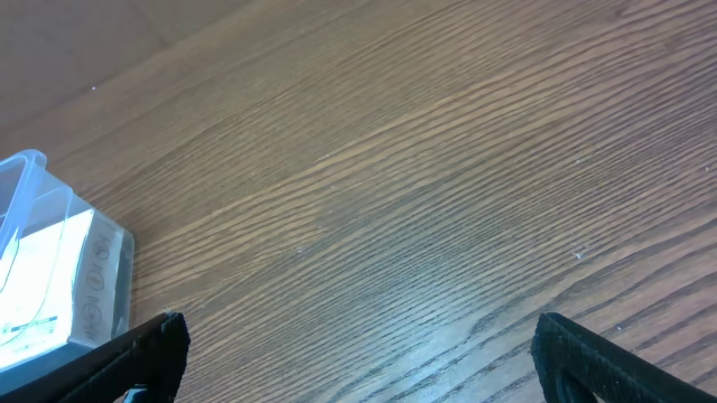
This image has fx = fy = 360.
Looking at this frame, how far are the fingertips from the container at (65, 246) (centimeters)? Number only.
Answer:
27.3
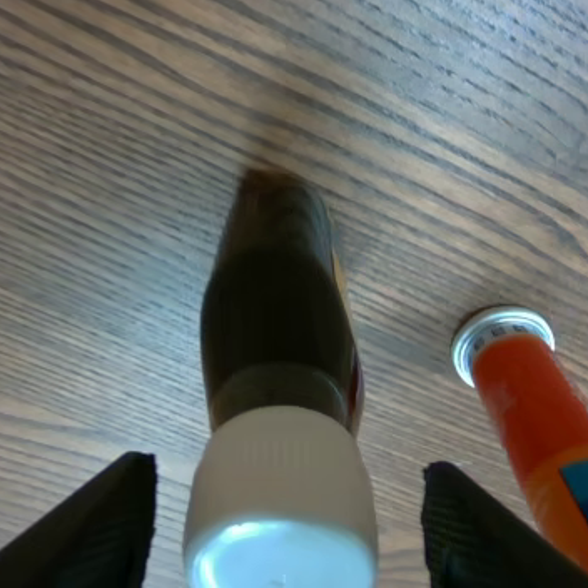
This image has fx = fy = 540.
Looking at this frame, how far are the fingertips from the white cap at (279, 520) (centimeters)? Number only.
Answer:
2.5
